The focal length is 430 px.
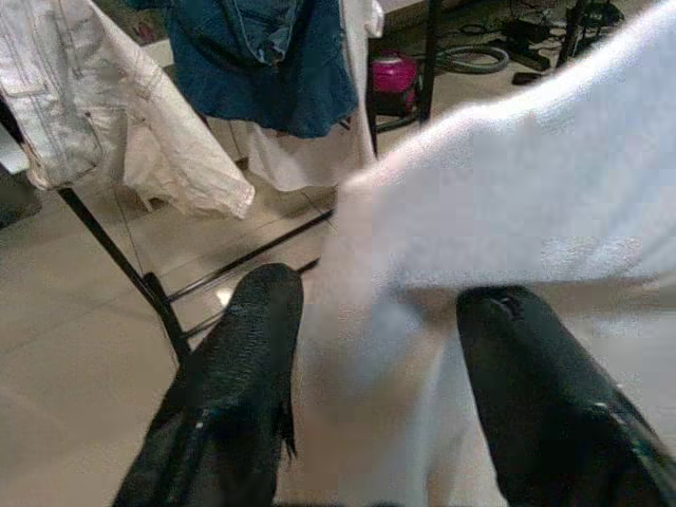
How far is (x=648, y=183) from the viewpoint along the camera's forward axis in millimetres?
78

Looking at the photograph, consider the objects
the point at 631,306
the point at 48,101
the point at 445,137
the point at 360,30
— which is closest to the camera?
the point at 445,137

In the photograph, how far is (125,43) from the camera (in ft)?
1.889

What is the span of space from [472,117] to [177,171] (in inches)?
27.36

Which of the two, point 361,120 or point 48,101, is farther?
point 361,120

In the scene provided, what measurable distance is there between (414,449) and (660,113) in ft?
0.290

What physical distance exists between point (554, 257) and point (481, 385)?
0.028 meters

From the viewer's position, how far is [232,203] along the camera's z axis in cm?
72.5

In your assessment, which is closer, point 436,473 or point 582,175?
point 582,175

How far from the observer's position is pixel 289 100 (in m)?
0.852

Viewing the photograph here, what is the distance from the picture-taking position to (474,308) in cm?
8.1

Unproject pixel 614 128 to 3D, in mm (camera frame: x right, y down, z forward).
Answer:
(46, -21, 71)

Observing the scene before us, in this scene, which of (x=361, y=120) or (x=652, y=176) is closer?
(x=652, y=176)

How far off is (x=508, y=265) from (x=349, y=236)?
0.099 ft

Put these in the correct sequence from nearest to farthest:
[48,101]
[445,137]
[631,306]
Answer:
[445,137] < [631,306] < [48,101]

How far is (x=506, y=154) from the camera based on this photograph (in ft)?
0.229

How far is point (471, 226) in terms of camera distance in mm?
76

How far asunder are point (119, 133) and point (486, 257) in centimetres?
76.9

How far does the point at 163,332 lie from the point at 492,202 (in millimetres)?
1113

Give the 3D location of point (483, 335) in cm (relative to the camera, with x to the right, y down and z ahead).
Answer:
(2.6, 1.5, 7.8)

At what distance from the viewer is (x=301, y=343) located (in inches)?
3.48

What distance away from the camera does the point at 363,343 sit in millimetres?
88

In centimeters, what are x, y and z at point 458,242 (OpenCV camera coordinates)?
(2.1, -0.2, 7.7)
